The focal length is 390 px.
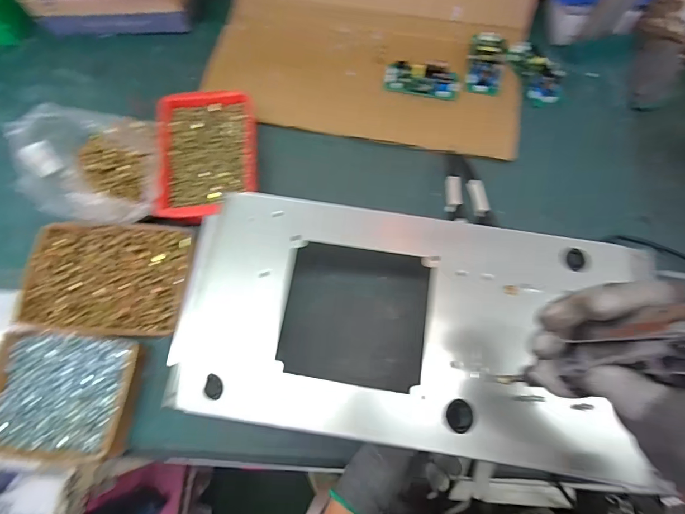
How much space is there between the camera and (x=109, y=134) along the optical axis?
557mm

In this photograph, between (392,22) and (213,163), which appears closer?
(213,163)

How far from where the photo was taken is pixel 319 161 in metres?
0.67

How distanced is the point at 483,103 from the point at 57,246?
2.183ft

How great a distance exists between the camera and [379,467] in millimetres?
393

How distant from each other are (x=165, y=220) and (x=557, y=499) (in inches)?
25.15

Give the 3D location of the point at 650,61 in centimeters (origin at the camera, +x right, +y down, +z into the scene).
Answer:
(49.3, -31.3, 63.0)

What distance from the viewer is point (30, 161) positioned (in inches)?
19.77

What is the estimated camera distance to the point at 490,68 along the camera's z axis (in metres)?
0.64

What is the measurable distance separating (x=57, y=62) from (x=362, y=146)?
552mm

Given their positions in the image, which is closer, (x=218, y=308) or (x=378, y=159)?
(x=218, y=308)

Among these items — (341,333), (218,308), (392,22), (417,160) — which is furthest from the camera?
(392,22)

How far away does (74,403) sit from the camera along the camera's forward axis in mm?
506

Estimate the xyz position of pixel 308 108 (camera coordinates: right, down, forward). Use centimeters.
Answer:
(-5.7, -24.6, 65.2)

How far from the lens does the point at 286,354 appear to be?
1.667 feet

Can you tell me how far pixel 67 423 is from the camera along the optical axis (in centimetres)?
49.9

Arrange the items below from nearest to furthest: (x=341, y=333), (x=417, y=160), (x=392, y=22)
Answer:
(x=341, y=333) → (x=417, y=160) → (x=392, y=22)

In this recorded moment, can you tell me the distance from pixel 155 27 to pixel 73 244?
1.331 ft

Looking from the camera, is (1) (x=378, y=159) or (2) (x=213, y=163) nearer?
(2) (x=213, y=163)

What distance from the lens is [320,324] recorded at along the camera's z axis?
1.719ft

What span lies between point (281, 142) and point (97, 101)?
12.67 inches

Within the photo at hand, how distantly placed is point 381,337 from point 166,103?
45.9cm

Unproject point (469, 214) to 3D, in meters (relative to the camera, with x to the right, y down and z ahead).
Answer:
(0.177, -0.059, 0.548)
